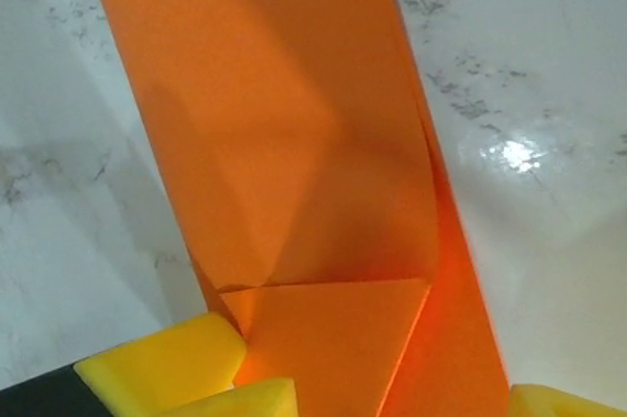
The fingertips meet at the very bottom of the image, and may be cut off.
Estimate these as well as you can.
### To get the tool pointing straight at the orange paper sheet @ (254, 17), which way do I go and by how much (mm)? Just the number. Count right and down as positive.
-33, -50

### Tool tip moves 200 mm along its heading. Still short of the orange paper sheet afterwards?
Nope.

